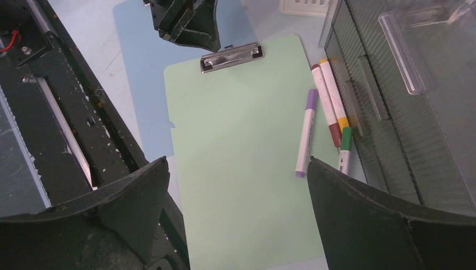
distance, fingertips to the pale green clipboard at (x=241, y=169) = 181 mm
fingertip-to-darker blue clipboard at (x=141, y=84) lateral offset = 156 mm to the left
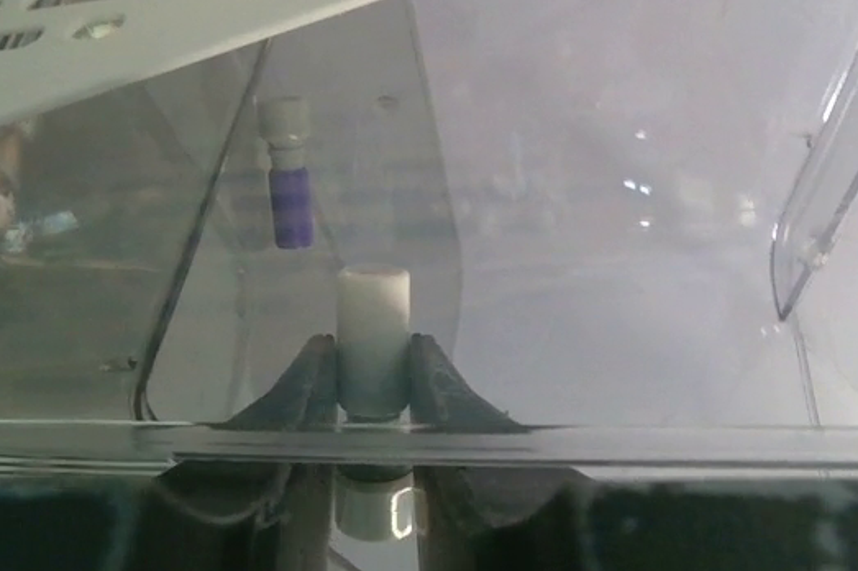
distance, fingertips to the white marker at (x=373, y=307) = 19 mm
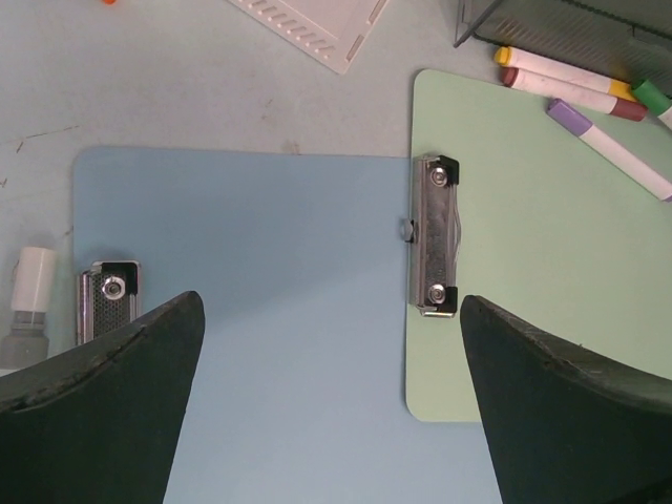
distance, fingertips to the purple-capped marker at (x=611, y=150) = 277 mm
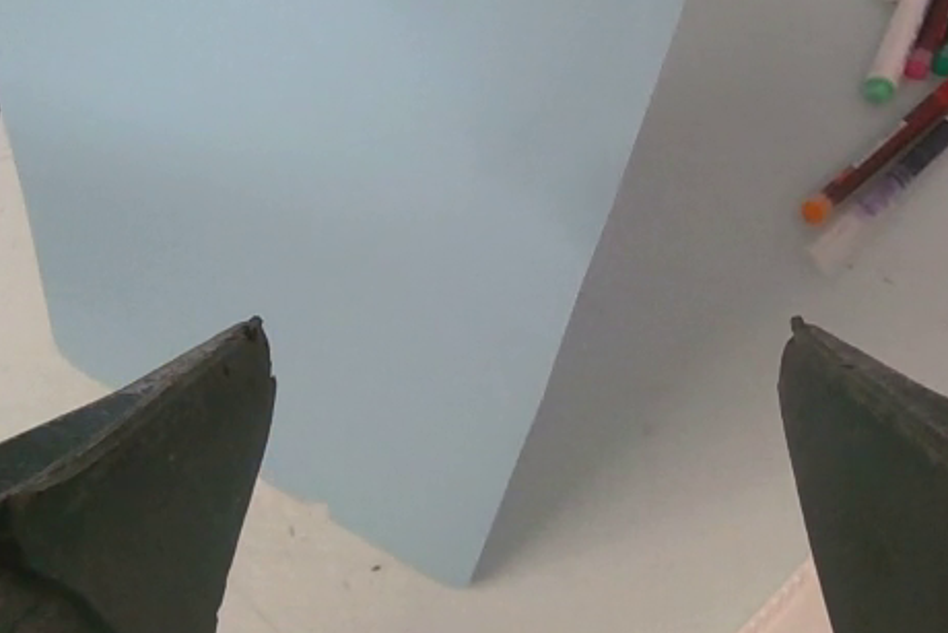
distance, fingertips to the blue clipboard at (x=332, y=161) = 102 mm
